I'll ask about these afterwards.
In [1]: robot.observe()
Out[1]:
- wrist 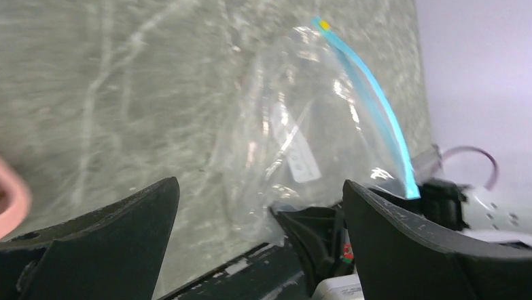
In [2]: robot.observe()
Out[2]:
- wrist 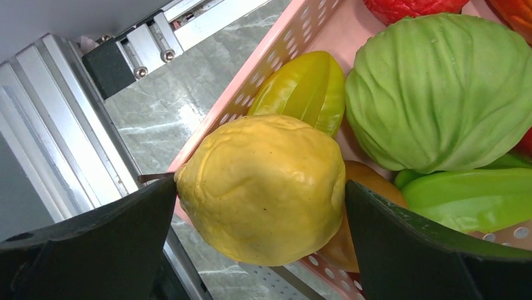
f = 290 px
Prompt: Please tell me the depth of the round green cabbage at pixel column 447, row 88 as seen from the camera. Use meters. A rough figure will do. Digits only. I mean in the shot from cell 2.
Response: 0.13

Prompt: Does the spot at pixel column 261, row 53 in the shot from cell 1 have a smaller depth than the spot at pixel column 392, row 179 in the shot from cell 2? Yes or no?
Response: No

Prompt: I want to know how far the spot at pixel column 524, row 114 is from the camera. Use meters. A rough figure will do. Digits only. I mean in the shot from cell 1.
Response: 0.63

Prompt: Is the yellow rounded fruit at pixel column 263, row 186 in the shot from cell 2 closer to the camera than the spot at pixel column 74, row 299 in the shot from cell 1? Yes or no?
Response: No

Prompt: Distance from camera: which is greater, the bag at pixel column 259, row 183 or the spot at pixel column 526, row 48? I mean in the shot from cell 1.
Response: spot at pixel column 526, row 48

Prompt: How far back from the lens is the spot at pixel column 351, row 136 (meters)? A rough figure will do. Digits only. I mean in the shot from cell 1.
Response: 0.53

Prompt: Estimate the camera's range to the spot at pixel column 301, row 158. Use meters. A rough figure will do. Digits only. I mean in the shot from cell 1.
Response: 0.44

